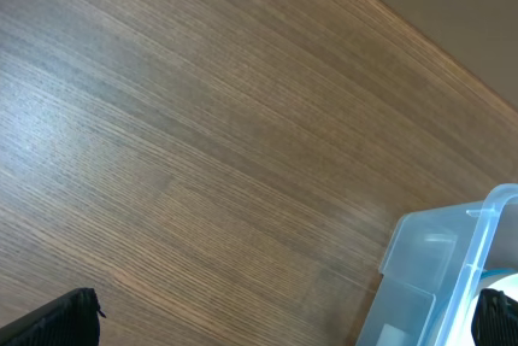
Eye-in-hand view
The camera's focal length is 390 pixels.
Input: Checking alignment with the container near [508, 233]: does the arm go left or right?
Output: right
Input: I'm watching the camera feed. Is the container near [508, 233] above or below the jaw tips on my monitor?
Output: above
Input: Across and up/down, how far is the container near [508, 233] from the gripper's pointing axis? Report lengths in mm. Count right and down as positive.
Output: 190, 125
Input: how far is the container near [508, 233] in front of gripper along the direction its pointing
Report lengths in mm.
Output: 207
